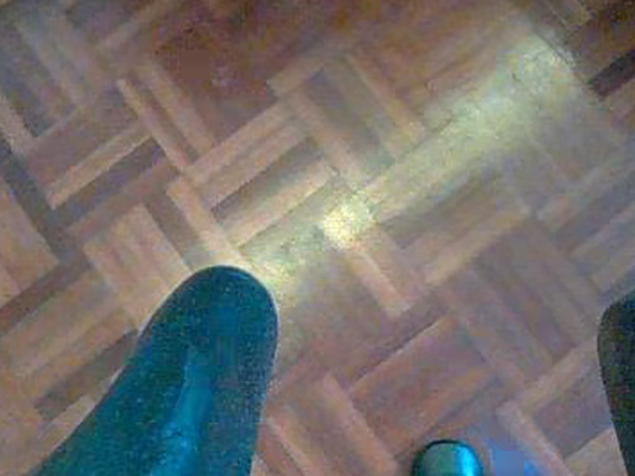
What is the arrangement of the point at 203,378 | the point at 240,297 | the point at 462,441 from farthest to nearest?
the point at 462,441, the point at 240,297, the point at 203,378

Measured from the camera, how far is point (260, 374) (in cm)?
9.3

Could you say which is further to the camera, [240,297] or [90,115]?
[90,115]

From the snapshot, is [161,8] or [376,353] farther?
[161,8]

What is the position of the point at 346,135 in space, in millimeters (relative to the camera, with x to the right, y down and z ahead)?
(28, -104, 743)

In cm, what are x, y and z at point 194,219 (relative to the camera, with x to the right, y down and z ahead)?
(-12.5, -1.9, 74.6)

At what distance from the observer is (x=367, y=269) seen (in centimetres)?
70.8

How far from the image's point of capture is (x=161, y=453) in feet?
0.205

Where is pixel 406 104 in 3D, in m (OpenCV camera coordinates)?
(0.090, -0.136, 0.741)

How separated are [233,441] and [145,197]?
706 millimetres

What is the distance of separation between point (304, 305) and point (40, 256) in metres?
0.277

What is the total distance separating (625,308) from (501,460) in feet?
1.969

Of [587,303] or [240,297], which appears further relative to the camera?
[587,303]

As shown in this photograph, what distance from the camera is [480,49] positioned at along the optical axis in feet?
2.442

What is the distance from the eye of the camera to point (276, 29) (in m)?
0.780

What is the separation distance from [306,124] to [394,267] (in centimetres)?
17.5

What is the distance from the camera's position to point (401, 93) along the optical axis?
74.5 cm

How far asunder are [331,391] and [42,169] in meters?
0.381

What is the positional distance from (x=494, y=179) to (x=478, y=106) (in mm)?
79

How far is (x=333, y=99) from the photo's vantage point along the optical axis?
2.474 feet

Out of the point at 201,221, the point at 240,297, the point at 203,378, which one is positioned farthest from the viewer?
the point at 201,221

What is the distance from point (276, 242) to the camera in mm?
727

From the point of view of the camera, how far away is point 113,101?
78.8cm
